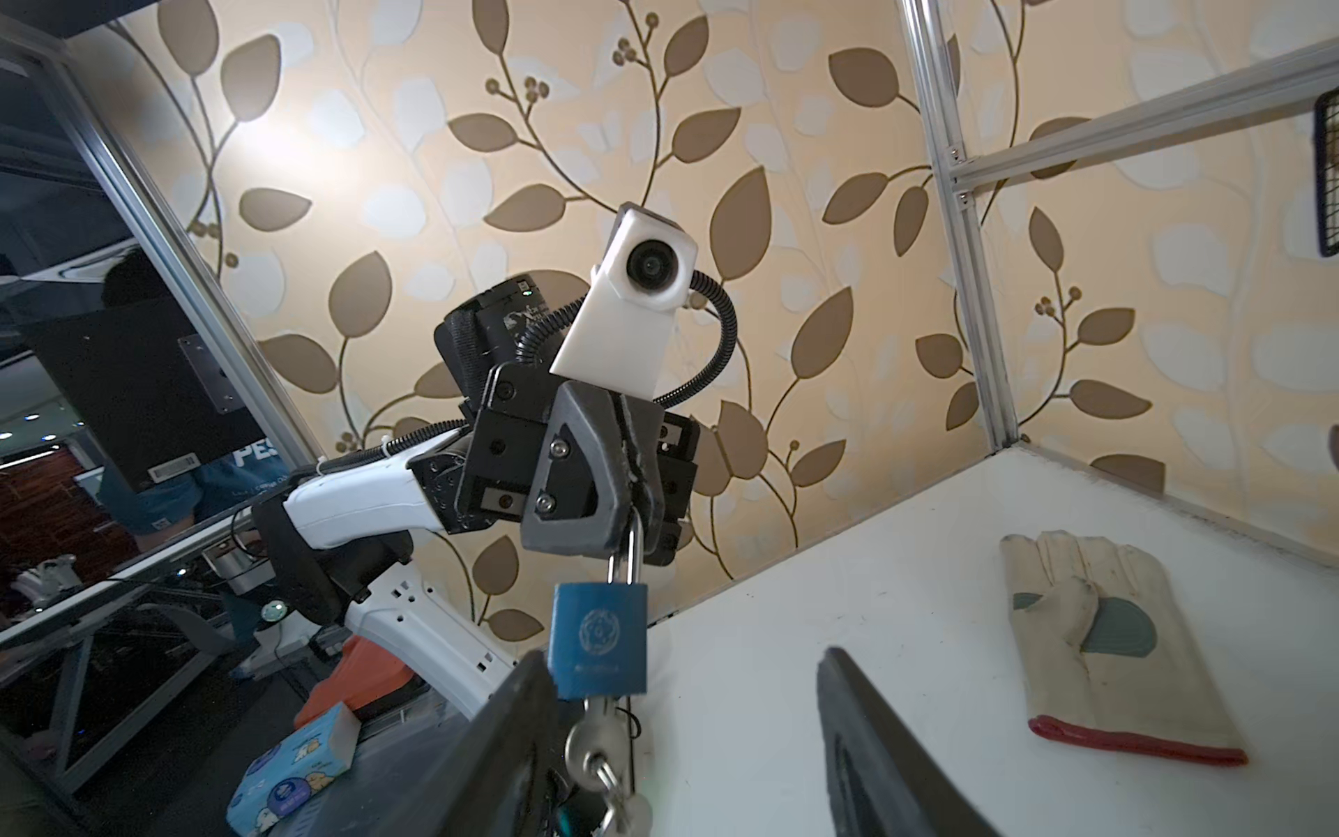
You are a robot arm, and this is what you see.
Sweeping across the picture rightward, which of the dark blue padlock or the cream glove gets touched last?
Answer:
The cream glove
If the camera were level and pointing due north, would the cream glove be toward the west or east?
Answer:
East
Which would a lidar pulse from the camera bounce back from sooner: the cream glove or the dark blue padlock?
Answer:
The dark blue padlock
Using a depth slice that isolates whichever of the cream glove and the dark blue padlock is nearer, would the slice exclude the dark blue padlock?
Answer:
No
Would the cream glove overhang the gripper less than the dark blue padlock does?
Answer:
No
